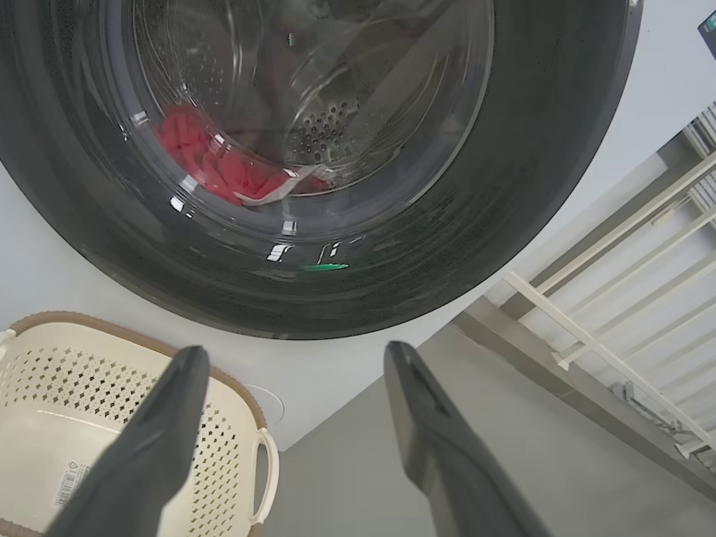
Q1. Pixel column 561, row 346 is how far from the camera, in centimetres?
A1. Roughly 189 cm.

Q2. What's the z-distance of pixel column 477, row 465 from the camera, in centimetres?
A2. About 7 cm from the camera.

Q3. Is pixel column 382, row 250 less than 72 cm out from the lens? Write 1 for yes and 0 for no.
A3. 1

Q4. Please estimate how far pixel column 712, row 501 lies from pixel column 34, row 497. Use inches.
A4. My estimate is 118 in.

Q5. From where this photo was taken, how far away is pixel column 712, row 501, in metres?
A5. Roughly 2.28 m from the viewpoint.

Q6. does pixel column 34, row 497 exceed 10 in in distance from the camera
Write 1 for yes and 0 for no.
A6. 1

